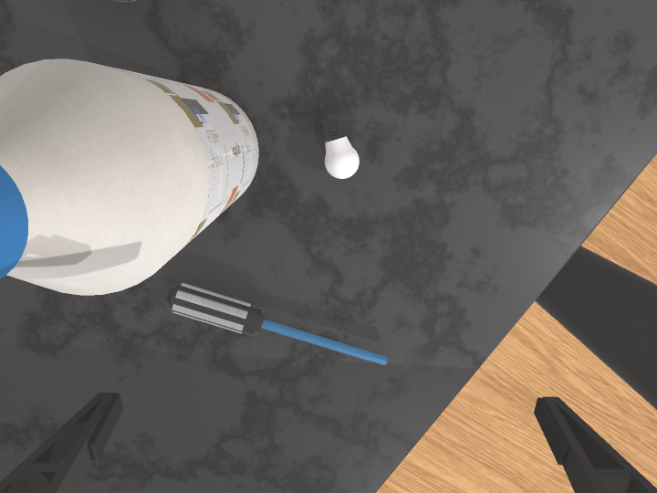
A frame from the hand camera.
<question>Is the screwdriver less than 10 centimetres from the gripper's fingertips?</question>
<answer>nope</answer>
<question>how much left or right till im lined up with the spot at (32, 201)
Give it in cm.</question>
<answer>left by 6.1 centimetres</answer>
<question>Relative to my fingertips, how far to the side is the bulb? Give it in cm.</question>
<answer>right by 0.4 centimetres</answer>
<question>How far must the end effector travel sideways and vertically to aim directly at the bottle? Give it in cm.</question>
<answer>left by 5.3 centimetres and up by 4.4 centimetres</answer>
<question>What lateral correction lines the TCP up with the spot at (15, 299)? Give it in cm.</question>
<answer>left by 19.2 centimetres</answer>
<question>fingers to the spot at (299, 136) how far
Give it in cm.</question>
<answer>19.9 centimetres</answer>
